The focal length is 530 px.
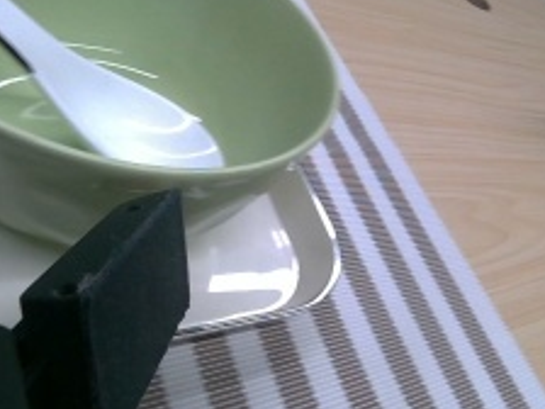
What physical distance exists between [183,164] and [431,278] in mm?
118

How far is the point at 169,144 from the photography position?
7.17 inches

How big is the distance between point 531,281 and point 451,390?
0.09m

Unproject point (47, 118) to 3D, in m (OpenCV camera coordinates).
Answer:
(-0.078, -0.030, 0.192)

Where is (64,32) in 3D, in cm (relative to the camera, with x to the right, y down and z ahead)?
(-7.4, -6.2, 19.6)

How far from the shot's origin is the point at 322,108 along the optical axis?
0.16 m

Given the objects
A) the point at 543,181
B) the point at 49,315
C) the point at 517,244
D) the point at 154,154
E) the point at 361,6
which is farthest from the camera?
the point at 361,6

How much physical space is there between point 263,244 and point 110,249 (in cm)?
12.7

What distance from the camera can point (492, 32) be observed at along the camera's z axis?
469 mm

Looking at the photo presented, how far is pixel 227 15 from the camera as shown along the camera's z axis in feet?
0.64

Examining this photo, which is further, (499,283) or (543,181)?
(543,181)

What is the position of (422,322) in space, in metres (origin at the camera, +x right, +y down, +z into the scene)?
(0.060, 0.047, 0.208)

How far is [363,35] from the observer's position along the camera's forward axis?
348 millimetres

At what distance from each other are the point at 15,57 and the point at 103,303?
10.0cm

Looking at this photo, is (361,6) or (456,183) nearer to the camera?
(456,183)

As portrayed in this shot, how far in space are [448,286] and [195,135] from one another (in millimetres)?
126

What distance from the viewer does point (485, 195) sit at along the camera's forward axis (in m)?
0.28

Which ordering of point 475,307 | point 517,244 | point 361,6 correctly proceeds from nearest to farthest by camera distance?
1. point 475,307
2. point 517,244
3. point 361,6

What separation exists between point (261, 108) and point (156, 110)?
3.6 cm

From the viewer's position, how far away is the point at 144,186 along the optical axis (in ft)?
0.37

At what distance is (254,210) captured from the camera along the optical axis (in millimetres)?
207

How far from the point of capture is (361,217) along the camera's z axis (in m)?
0.23

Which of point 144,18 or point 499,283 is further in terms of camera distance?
point 499,283
